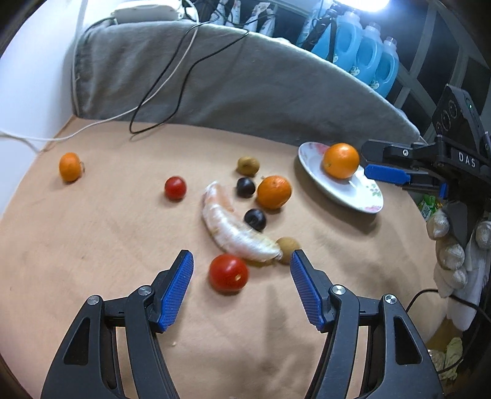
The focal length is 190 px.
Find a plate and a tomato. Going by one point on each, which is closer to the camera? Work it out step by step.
Plate: pixel (358, 193), depth ≈ 30.1 cm
Tomato: pixel (229, 272), depth ≈ 13.1 cm
Compare the depths: 13.1 < 30.1
Closer to the camera: tomato
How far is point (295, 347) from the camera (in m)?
0.120
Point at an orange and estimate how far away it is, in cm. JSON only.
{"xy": [341, 158], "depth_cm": 28.0}
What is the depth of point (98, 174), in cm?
18.5
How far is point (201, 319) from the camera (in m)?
0.123
